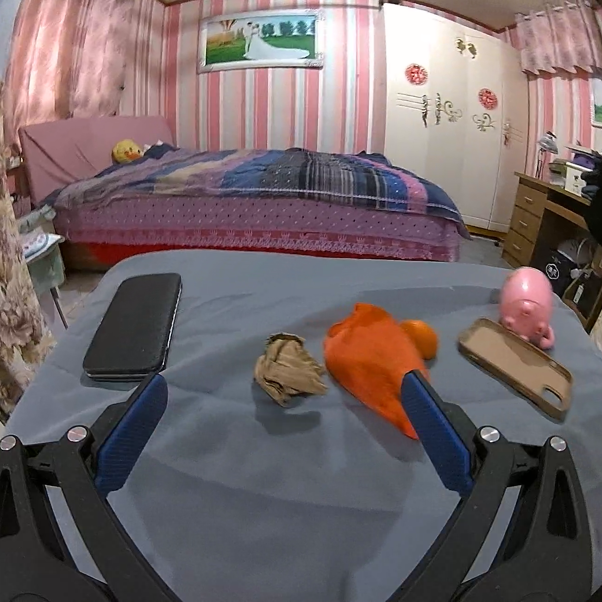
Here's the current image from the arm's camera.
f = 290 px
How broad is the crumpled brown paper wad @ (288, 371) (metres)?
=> Probably around 0.043 m.
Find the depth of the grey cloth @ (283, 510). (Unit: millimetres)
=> The camera is 132 mm from the grey cloth @ (283, 510).
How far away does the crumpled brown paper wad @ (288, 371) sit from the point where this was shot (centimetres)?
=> The depth is 19.0 cm.
